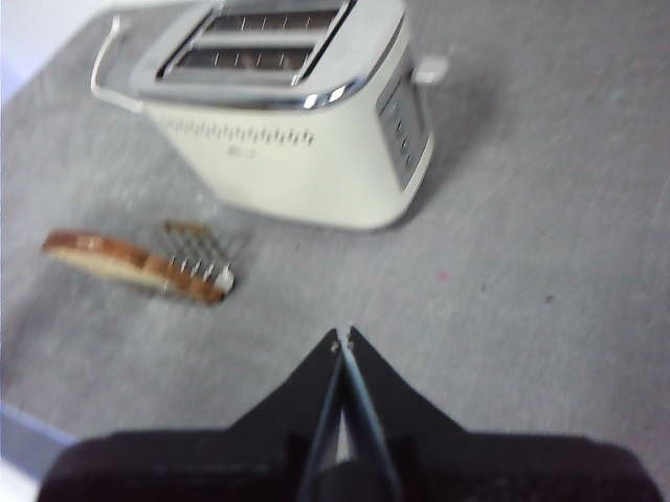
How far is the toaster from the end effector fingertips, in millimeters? The gap is 266 mm.
